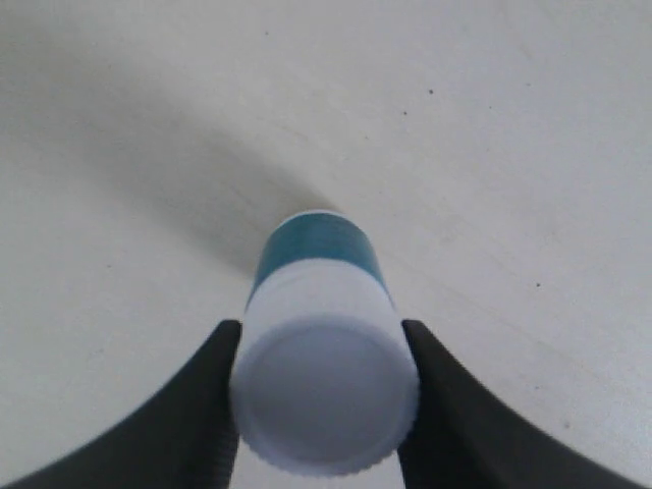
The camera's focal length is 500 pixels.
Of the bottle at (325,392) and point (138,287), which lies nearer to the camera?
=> bottle at (325,392)
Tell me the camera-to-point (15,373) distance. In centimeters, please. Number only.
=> 16.9
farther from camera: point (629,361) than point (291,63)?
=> Yes.
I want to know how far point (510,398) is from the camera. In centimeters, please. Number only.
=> 18.2
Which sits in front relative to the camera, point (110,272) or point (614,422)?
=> point (110,272)
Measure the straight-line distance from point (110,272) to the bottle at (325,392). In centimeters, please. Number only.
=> 10.0
